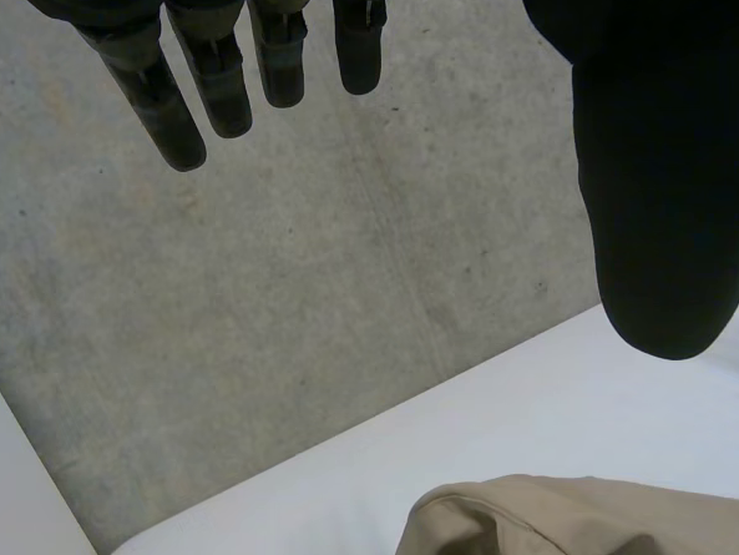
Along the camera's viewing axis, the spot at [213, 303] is seventy centimetres out.
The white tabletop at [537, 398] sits sixty-five centimetres from the camera.
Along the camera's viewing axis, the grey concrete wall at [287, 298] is seventy-two centimetres out.
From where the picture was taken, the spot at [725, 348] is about fifty-eight centimetres away.
